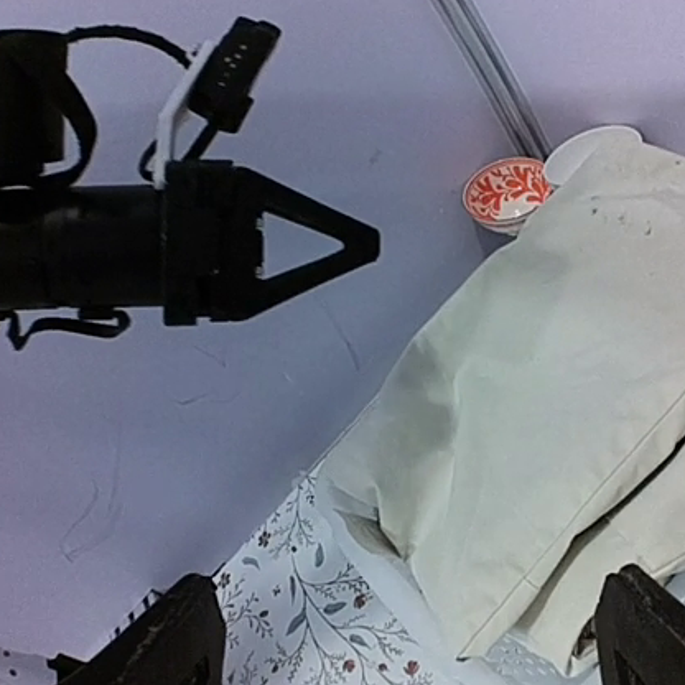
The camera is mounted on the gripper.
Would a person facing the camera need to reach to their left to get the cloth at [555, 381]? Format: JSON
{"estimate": "yes"}

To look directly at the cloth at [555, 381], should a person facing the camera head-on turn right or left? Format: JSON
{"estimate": "left"}

